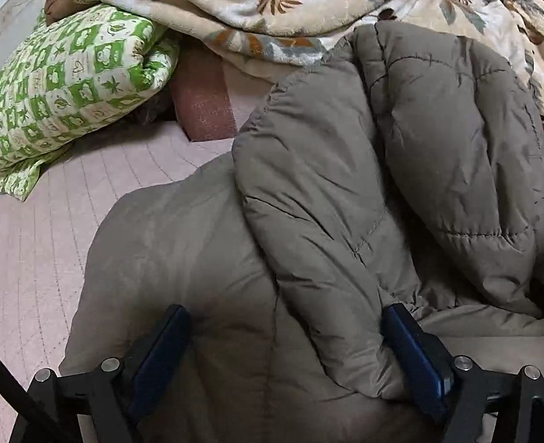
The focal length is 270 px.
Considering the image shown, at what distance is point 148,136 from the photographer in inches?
15.26

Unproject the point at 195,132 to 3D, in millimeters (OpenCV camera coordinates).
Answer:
(-119, -136, 390)

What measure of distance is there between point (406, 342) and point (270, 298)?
0.178 ft

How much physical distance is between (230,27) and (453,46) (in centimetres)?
26.1

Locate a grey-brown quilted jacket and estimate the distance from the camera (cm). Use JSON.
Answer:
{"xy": [333, 186], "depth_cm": 11.7}

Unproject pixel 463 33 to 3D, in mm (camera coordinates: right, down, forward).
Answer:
(283, -293, 257)

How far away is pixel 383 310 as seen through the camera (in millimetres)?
102

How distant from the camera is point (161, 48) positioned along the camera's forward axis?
0.293m

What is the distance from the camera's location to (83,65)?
230 mm

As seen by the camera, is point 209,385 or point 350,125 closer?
point 209,385

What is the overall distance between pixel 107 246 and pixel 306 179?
4.88 inches

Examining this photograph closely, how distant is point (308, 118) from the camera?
123 mm

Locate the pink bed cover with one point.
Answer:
[34,248]

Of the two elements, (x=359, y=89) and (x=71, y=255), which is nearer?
(x=359, y=89)

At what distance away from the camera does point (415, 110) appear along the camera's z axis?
0.316 feet

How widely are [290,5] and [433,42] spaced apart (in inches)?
10.93

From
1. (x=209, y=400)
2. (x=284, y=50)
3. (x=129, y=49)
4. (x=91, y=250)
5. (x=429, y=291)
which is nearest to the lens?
(x=209, y=400)

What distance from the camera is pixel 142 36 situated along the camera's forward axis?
23.7 cm

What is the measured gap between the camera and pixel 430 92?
9.4 centimetres

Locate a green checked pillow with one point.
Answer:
(69,81)
